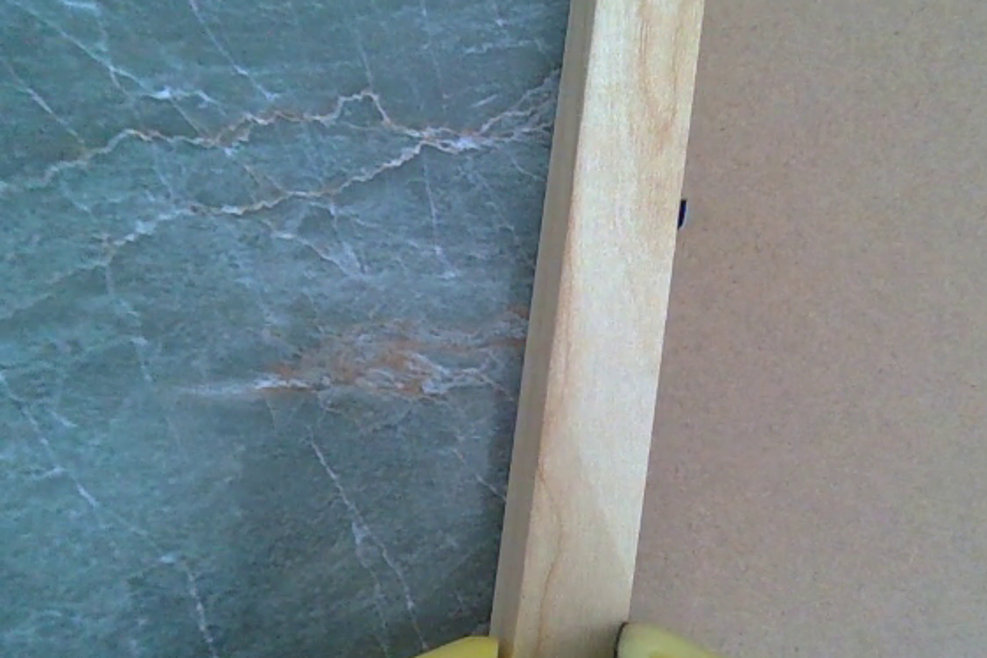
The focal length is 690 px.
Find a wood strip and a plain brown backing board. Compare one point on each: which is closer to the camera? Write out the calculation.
Wood strip: at (607, 238), depth ~ 9.1 cm
Plain brown backing board: at (885, 498), depth ~ 11.7 cm
Compare the depths: 9.1 < 11.7
Closer: wood strip
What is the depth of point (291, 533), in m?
0.09
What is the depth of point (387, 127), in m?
0.10
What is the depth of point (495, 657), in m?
0.08
